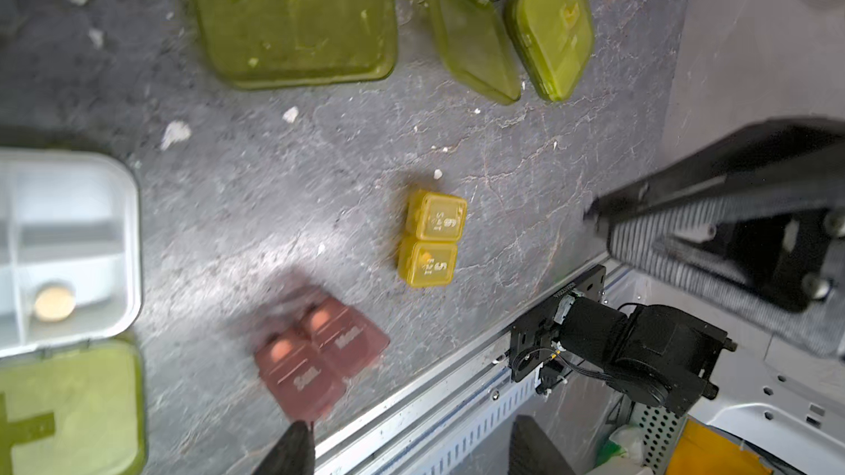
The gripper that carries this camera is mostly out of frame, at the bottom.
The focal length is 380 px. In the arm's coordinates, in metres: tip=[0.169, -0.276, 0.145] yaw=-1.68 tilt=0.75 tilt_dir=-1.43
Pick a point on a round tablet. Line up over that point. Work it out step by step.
Round tablet: at (54, 303)
Going straight down, the gripper lands at: (235, 278)
Gap right in the picture: about -0.065 m
Gap up in the picture: about 0.014 m (as if seen from straight overhead; perspective puts the point's pixel below the landing spot)
Picture right, in the arm's axes = (cos(yaw), sin(yaw)) = (cos(-1.68), sin(-1.68)) = (-0.109, -0.994)
Picture up, in the arm's axes = (-sin(yaw), cos(yaw)) = (0.994, -0.109)
Move = gap right * picture right + gap up * picture up = -0.065 * (-0.109, -0.994) + 0.014 * (0.994, -0.109) = (0.021, 0.063) m
Target = tip + move = (0.169, -0.276) + (0.021, 0.063) = (0.190, -0.213) m
Distance to move = sqrt(0.021^2 + 0.063^2) = 0.066 m
Lined up before the move (within 0.02 m)? 0.066 >= 0.02, so no
